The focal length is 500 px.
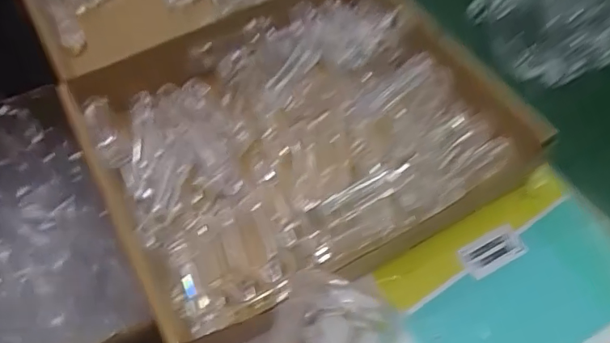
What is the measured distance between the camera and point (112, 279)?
60.8 cm

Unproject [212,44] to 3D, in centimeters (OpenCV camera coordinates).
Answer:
(-8.9, -12.1, 49.2)

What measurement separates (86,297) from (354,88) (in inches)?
15.92

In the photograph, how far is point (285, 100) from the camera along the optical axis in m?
0.457

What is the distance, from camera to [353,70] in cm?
48.3

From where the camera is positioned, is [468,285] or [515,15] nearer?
[468,285]

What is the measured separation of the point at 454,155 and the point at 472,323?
130mm

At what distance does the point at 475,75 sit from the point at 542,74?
89mm

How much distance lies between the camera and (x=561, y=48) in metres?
0.474

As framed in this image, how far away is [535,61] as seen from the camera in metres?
0.487

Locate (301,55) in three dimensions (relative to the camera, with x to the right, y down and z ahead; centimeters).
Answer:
(-0.3, -10.9, 48.0)

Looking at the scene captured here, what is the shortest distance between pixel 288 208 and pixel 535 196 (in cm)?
20.6

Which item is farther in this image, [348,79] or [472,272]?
[348,79]

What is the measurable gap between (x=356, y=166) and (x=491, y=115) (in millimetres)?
122

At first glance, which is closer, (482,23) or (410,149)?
(410,149)

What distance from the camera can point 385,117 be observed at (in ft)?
1.425

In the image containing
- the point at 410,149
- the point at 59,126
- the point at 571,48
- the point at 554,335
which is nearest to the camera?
the point at 554,335

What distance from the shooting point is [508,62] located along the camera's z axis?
509 millimetres

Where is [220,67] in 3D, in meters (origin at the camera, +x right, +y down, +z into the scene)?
(-0.078, -0.096, 0.472)

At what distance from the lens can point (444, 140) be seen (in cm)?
41.1

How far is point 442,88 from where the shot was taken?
43.7 centimetres

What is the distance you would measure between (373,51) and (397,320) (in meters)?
0.254

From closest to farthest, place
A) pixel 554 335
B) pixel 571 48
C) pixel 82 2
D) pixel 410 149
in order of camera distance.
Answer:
1. pixel 554 335
2. pixel 410 149
3. pixel 571 48
4. pixel 82 2
